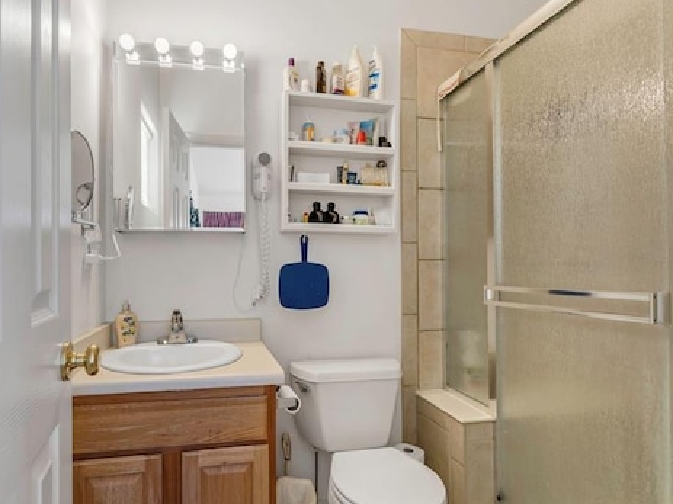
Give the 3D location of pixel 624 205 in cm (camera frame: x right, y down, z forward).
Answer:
(79, -13, 126)

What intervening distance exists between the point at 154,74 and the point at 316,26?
2.56ft

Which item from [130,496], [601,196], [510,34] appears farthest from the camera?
[510,34]

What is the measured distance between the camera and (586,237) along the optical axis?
4.50ft

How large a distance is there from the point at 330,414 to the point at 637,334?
1.04m

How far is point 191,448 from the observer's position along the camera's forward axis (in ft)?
3.88

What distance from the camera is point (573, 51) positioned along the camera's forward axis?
1.45 metres

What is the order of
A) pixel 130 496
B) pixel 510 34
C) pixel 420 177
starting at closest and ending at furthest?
pixel 130 496
pixel 510 34
pixel 420 177

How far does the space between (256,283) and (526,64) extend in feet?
4.44

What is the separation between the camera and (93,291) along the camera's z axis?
1.50 m

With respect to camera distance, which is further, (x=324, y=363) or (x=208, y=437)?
(x=324, y=363)

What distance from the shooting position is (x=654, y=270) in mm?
1176

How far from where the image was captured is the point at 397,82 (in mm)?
2097

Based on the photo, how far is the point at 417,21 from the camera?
2.15m

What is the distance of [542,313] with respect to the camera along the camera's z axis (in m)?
1.54

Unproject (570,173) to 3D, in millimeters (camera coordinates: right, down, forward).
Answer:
(740, -249, 1441)

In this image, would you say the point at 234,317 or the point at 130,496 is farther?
the point at 234,317

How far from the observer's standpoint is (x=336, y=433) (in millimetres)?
1673

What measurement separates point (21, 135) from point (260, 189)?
135 cm

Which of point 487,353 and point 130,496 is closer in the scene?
point 130,496

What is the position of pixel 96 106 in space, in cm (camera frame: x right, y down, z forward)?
(-96, -58, 160)

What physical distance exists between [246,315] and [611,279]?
1312mm

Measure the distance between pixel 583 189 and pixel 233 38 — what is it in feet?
5.00
